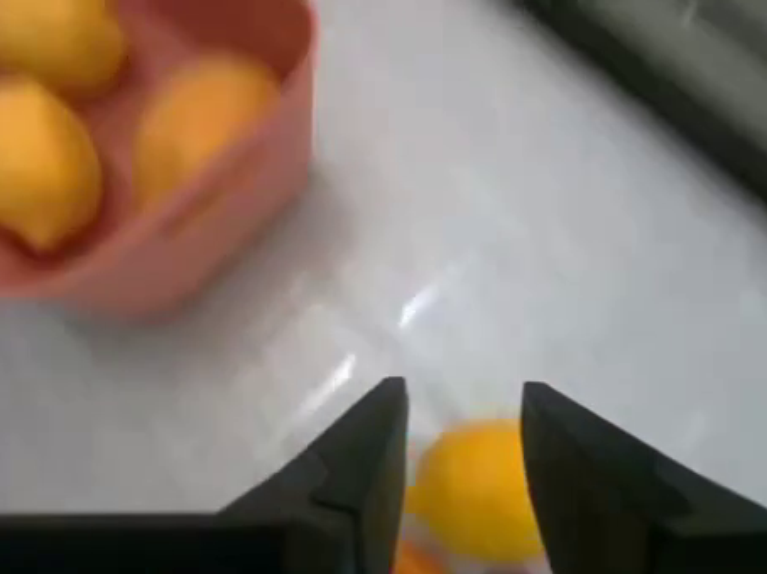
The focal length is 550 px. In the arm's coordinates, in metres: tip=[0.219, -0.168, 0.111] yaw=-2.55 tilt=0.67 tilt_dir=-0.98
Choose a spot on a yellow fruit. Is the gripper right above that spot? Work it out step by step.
Yellow fruit: at (19, 152)
Going straight down, the gripper lands at: (448, 437)
Offset right in the image ≈ -0.159 m
Offset up in the image ≈ 0.101 m
Image right, in the arm's axes = (cos(yaw), sin(yaw)) = (cos(-2.55), sin(-2.55)) = (-0.830, -0.558)
Image up, in the arm's axes = (-sin(yaw), cos(yaw)) = (0.558, -0.830)
Move = offset right · image right + offset up · image up = -0.159 · (-0.830, -0.558) + 0.101 · (0.558, -0.830) = (0.188, 0.005) m
Target = tip + move = (0.219, -0.168) + (0.188, 0.005) = (0.407, -0.163) m
Distance to move = √(0.188² + 0.005²) = 0.188 m
Lined up (within 0.02 m)? 0.188 ≥ 0.02, so no
